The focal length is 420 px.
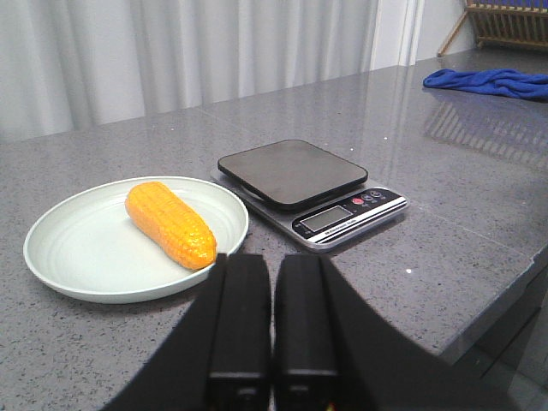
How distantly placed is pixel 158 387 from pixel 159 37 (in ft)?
2.47

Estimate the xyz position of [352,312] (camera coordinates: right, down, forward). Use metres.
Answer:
(0.015, 0.025, 0.084)

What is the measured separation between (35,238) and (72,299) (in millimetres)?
77

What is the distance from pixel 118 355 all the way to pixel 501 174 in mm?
503

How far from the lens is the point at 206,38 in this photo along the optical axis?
0.79 m

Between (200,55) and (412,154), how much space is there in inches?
17.09

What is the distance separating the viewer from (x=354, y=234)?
0.41m

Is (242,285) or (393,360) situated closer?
(393,360)

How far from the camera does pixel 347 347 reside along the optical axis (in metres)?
0.07

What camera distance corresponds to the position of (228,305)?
0.09 m

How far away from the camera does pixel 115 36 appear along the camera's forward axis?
68.6 cm

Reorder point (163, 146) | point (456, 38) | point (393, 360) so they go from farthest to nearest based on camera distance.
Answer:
point (456, 38) → point (163, 146) → point (393, 360)

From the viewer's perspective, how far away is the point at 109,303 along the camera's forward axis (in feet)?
1.06

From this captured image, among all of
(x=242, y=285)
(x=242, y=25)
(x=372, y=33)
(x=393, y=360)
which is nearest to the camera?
(x=393, y=360)

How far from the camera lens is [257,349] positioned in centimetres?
7.8

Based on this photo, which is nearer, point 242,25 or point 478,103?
point 242,25

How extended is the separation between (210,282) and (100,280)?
300mm

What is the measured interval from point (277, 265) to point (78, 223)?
212mm

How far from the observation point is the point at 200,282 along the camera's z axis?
0.37 meters

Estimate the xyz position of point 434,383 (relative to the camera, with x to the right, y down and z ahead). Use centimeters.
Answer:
(2.4, 2.9, 6.3)

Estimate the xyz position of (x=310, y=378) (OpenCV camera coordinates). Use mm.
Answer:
(6, 34, 76)

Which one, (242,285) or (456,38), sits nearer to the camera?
(242,285)

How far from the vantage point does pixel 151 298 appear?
0.33 metres
